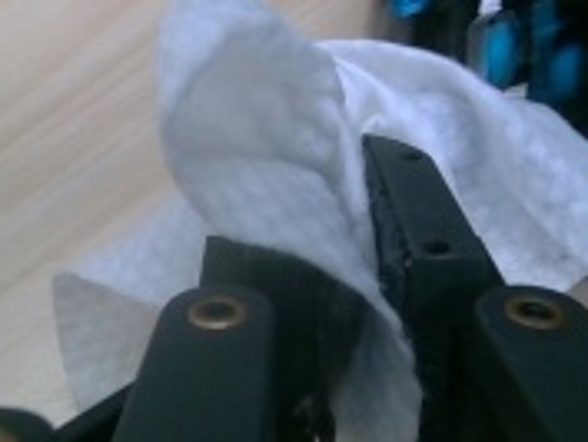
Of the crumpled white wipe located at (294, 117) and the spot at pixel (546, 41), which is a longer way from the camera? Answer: The spot at pixel (546, 41).
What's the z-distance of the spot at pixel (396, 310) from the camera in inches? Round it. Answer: 3 inches.
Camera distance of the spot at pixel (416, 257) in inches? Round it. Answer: 3 inches.
